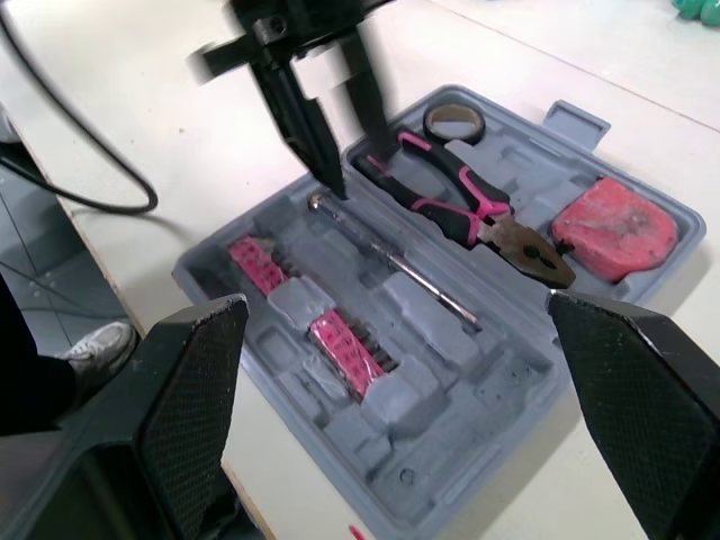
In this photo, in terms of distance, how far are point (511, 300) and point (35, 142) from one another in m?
0.404

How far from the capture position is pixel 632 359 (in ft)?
0.233

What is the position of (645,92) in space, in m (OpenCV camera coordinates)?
(0.228, -0.142, 0.344)

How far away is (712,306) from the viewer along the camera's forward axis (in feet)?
0.764

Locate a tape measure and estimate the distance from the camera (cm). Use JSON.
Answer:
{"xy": [613, 231], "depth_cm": 24.6}

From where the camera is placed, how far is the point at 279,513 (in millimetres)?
207

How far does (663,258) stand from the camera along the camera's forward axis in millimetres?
232

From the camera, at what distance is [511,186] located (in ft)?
0.936

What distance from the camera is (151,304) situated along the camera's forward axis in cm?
28.0

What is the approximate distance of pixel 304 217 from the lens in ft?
0.952

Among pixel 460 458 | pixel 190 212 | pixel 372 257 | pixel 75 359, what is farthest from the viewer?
pixel 75 359

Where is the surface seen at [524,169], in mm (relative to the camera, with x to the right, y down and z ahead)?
(113, -69, 296)

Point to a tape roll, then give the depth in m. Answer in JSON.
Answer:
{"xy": [452, 118], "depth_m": 0.332}

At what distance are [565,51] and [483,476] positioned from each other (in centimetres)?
37.2

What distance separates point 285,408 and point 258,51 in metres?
0.168

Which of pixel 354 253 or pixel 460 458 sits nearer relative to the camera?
pixel 460 458

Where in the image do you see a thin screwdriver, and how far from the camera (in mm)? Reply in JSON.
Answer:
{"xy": [412, 271], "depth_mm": 254}

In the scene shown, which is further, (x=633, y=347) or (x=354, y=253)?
(x=354, y=253)

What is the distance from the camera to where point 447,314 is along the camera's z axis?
0.772ft

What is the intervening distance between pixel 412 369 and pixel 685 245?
0.166m
